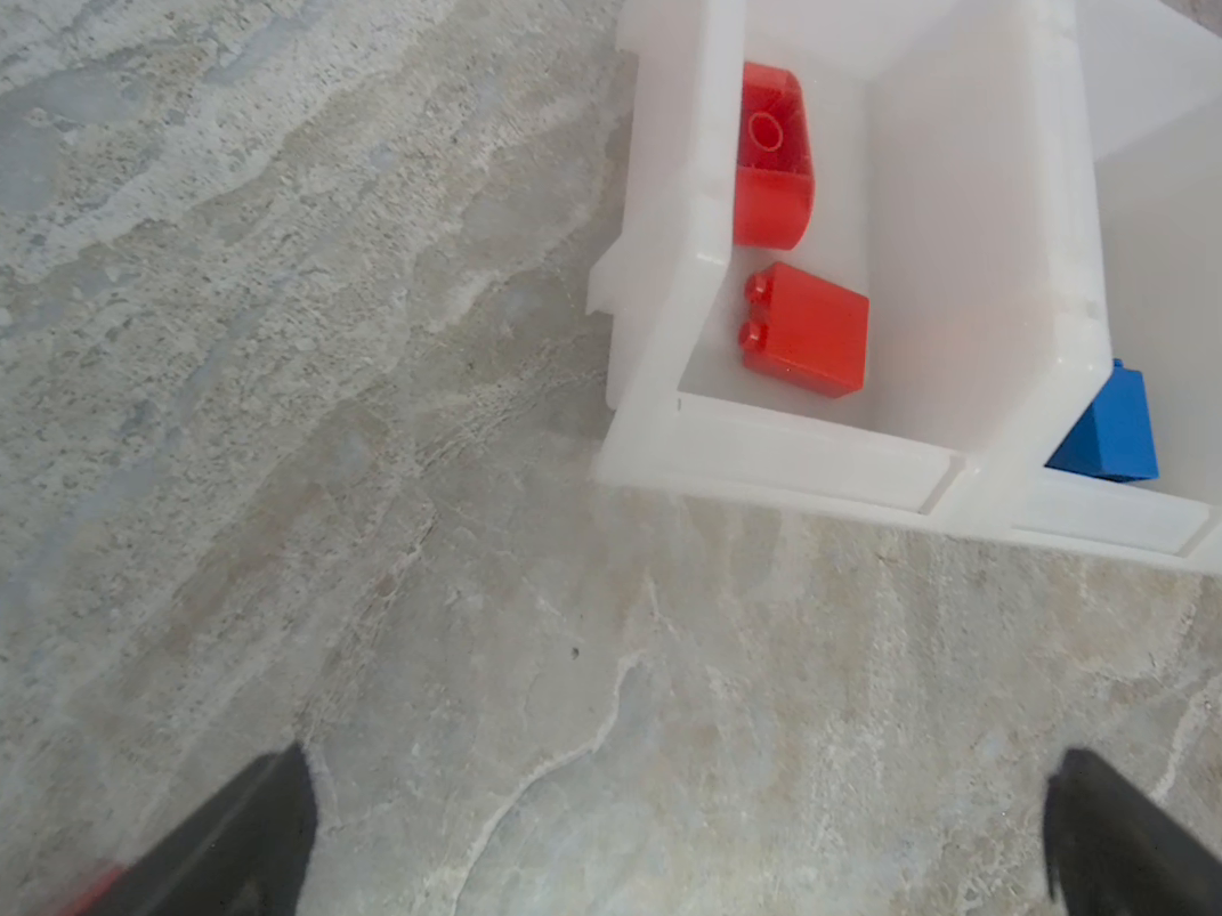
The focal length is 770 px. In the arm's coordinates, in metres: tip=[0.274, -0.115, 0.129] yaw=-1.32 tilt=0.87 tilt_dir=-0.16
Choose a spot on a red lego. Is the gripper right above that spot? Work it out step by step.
Red lego: at (804, 332)
Where the gripper would land: (472, 707)
Error right in the picture ≈ 0.095 m
Error up in the picture ≈ 0.102 m
Picture right, in the arm's axes = (cos(yaw), sin(yaw)) = (cos(-1.32), sin(-1.32)) = (0.248, -0.969)
Picture up, in the arm's axes = (-sin(yaw), cos(yaw)) = (0.969, 0.248)
Move = error right * picture right + error up * picture up = 0.095 * (0.248, -0.969) + 0.102 * (0.969, 0.248) = (0.122, -0.067) m
Target = tip + move = (0.274, -0.115) + (0.122, -0.067) = (0.396, -0.182) m
Distance to move = sqrt(0.122^2 + (-0.067)^2) = 0.139 m
Lined up (within 0.02 m)? 0.139 >= 0.02, so no
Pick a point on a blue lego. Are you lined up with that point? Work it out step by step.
Blue lego: at (1109, 452)
Where the gripper would land: (472, 707)
Error right in the picture ≈ 0.211 m
Error up in the picture ≈ 0.071 m
Picture right, in the arm's axes = (cos(yaw), sin(yaw)) = (cos(-1.32), sin(-1.32)) = (0.248, -0.969)
Picture up, in the arm's axes = (-sin(yaw), cos(yaw)) = (0.969, 0.248)
Move = error right * picture right + error up * picture up = 0.211 * (0.248, -0.969) + 0.071 * (0.969, 0.248) = (0.121, -0.187) m
Target = tip + move = (0.274, -0.115) + (0.121, -0.187) = (0.395, -0.302) m
Distance to move = sqrt(0.121^2 + (-0.187)^2) = 0.223 m
Lined up (within 0.02 m)? 0.223 >= 0.02, so no
